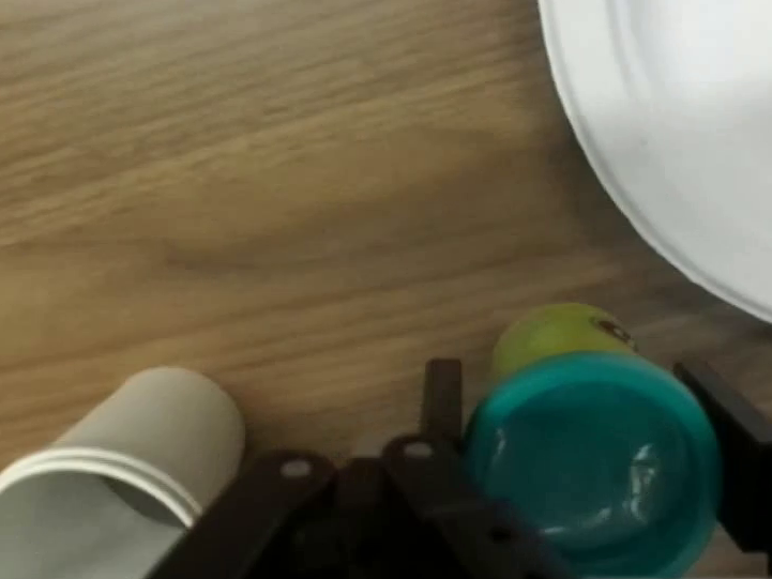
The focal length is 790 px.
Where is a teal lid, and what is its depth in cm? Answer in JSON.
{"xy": [593, 448], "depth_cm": 16.2}
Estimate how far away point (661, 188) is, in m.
0.204
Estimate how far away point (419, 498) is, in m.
0.109
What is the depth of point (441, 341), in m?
0.245
